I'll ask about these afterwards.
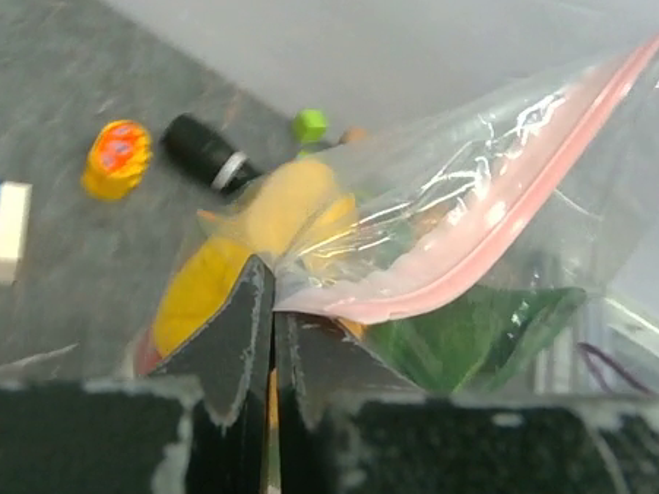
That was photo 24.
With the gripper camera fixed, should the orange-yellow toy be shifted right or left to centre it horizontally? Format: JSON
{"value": "right"}
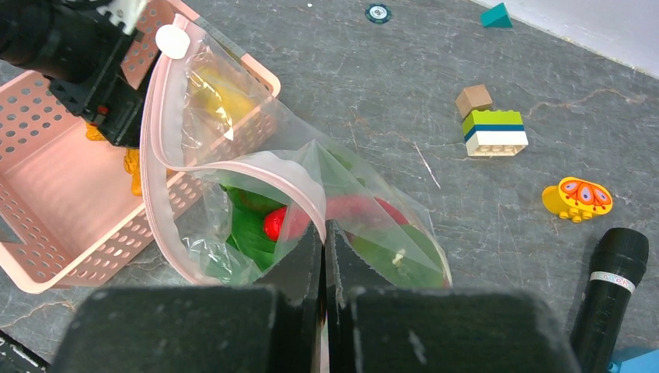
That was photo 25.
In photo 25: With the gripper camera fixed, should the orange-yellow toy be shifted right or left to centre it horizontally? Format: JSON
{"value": "left"}
